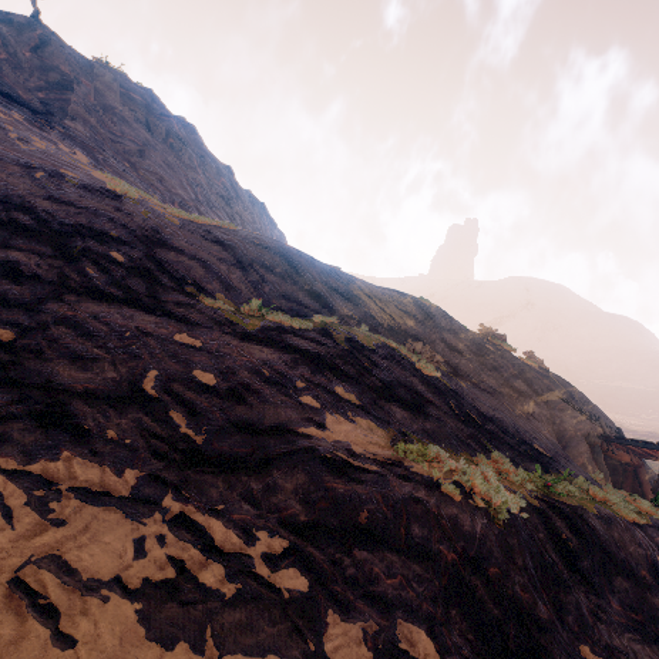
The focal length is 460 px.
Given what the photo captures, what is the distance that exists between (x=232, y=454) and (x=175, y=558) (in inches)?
70.6

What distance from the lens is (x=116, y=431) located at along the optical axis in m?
5.60

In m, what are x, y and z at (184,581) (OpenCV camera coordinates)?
(-1.26, 2.19, 3.89)

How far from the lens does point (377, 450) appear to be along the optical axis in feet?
21.4

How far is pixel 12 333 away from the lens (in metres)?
6.97

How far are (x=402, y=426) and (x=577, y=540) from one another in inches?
127

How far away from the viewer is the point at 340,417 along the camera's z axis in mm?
7627

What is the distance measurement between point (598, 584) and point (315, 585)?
4726 mm

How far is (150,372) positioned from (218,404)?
1208 mm

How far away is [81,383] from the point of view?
632 centimetres

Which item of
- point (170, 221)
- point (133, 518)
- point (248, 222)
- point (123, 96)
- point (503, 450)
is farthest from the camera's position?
point (248, 222)

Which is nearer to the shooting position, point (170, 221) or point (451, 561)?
point (451, 561)

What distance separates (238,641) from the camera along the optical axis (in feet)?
11.6

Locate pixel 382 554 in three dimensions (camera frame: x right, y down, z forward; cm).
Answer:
(57, 244, 485)

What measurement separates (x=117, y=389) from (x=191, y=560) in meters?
3.12

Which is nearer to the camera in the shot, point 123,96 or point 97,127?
point 97,127

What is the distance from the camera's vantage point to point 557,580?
19.5ft

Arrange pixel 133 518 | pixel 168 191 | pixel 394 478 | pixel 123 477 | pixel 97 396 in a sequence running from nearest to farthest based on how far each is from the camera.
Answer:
pixel 133 518
pixel 123 477
pixel 394 478
pixel 97 396
pixel 168 191

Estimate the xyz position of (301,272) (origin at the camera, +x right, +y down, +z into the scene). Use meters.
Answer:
(-0.90, -1.77, 14.48)

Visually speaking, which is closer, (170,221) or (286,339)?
(286,339)

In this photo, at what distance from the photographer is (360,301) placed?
15146 millimetres

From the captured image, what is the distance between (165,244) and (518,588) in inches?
422

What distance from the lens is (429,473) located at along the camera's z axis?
6.10 meters
